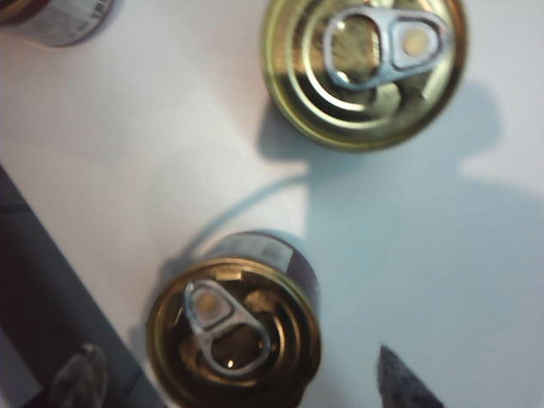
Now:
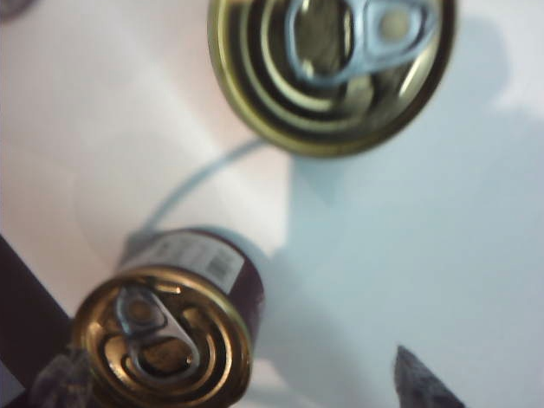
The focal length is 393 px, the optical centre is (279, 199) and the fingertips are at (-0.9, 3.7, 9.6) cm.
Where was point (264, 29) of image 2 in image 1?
[306, 44]
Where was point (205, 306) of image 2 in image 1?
[266, 288]
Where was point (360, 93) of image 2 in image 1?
[388, 98]
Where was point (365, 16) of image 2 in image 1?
[391, 34]
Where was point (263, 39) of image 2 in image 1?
[305, 53]
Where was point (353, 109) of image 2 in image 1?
[383, 111]
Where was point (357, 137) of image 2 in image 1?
[387, 134]
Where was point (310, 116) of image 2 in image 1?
[344, 117]
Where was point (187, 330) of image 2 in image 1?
[254, 314]
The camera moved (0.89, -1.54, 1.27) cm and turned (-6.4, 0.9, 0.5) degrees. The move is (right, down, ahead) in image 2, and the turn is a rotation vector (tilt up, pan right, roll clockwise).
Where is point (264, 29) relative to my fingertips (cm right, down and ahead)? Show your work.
In image 1: (306, 44)
Lens distortion: small
Without the rotation = (306, 44) rotated by (6.4, -0.9, -0.5) degrees = (299, -9)
Shift in y = -9 - 29 = -38 px
Pixels from centre = -9 - 199 = -208 px
Depth = (focal length * move down - pixels from centre * move ahead) / shift = (393 * (-1.54) - (-208) * 1.27) / (-38) = (-605.22 - (-264.16)) / (-38) = -341.06 / (-38) = 9.0 cm
Right of the camera = (x - centre x) * depth / focal length = (264 - 279) * 9.0 / 393 = -0.3 cm
Down from the camera = (y - centre y) * depth / focal length = (29 - 199) * 9.0 / 393 = -3.9 cm
Offset = (right, down, depth) - fingertips = (-0.3, -3.9, 9.0) - (-0.9, 3.7, 9.6) = (0.6, -7.6, -0.6) cm
Between the fingers? no
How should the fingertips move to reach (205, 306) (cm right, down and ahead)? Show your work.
In image 1: (266, 288)
Lens distortion: small
Without the rotation = (266, 288) rotated by (6.4, -0.9, -0.5) degrees = (261, 243)
Shift in y = 243 - 306 = -63 px
Pixels from centre = 243 - 199 = 44 px
Depth = (focal length * move down - pixels from centre * move ahead) / shift = (393 * (-1.54) - 44 * 1.27) / (-63) = (-605.22 - 55.88) / (-63) = -661.1 / (-63) = 10.5 cm
Right of the camera = (x - centre x) * depth / focal length = (205 - 279) * 10.5 / 393 = -2.0 cm
Down from the camera = (y - centre y) * depth / focal length = (306 - 199) * 10.5 / 393 = 2.9 cm
Offset = (right, down, depth) - fingertips = (-2.0, 2.9, 10.5) - (-0.9, 3.7, 9.6) = (-1.1, -0.8, 0.9) cm
Between the fingers? maybe
